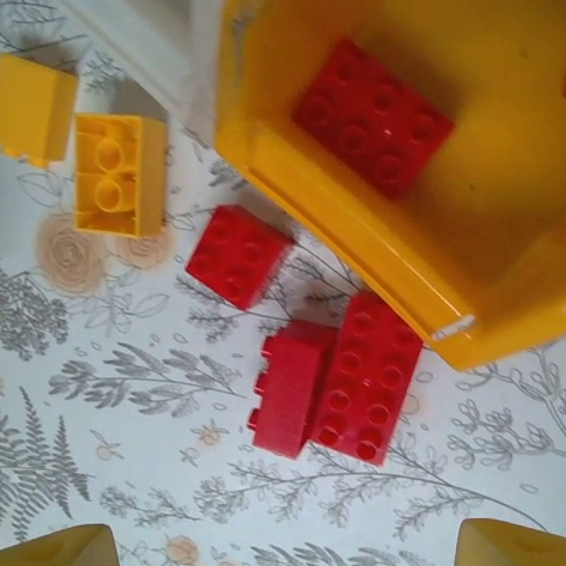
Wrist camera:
<question>How wide is the orange lego at (121, 148) where the fingers would close on it? Tell me briefly.</question>
<answer>Close to 0.036 m.</answer>
<question>Report the depth value at the orange-yellow bin at (552, 197). Tell me briefly.</question>
<answer>0.193 m or so.</answer>
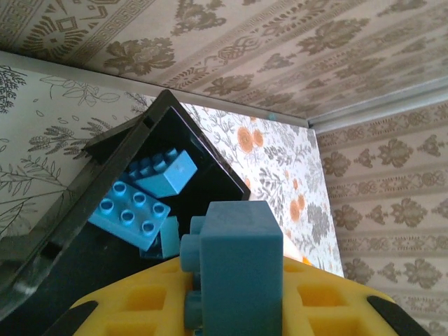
<question>How wide is the small blue brick at (162, 175) where the fingers would close on it? Tell me briefly.</question>
<answer>Close to 0.047 m.</answer>
<question>Report the depth value at the small blue brick at (162, 175). Tell me briefly.</question>
<answer>0.192 m or so.</answer>
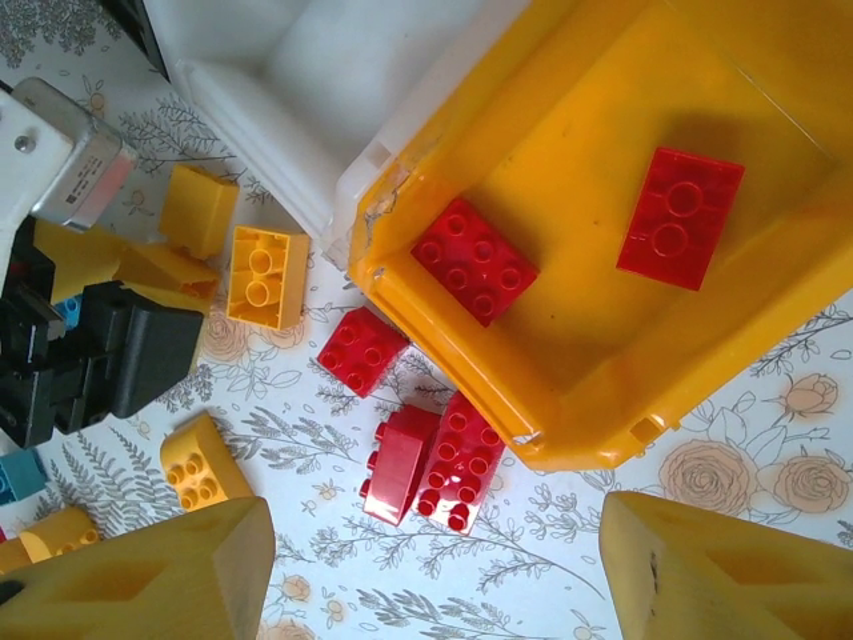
<question>How wide is the red lego brick at (484, 272) where the fingers would close on it? Tell me briefly.</question>
<answer>Close to 0.032 m.</answer>
<question>Report the depth value at the orange lego at (203, 472). Tell me briefly.</question>
<answer>0.291 m or so.</answer>
